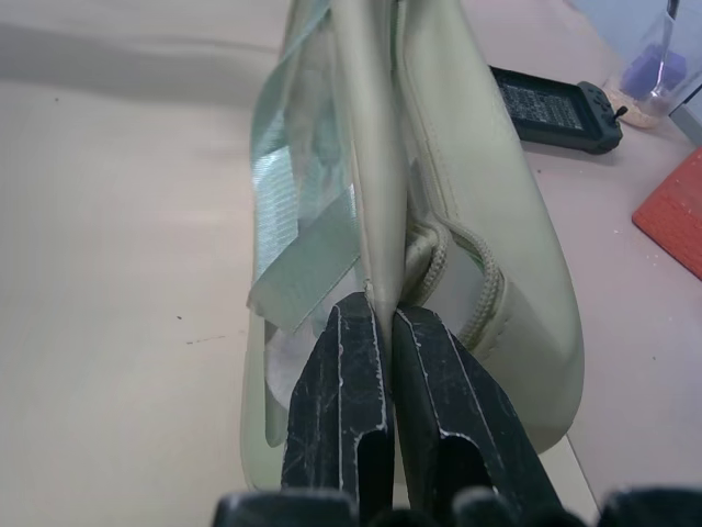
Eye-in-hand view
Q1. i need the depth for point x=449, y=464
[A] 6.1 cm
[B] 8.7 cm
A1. [A] 6.1 cm

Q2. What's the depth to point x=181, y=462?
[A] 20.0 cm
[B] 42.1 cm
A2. [A] 20.0 cm

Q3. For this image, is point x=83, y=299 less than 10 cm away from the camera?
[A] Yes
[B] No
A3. [B] No

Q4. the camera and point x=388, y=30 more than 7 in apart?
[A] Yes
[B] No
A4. [B] No

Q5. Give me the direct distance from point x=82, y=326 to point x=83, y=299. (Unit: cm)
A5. 1.6 cm

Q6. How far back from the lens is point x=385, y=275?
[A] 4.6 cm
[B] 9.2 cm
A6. [B] 9.2 cm

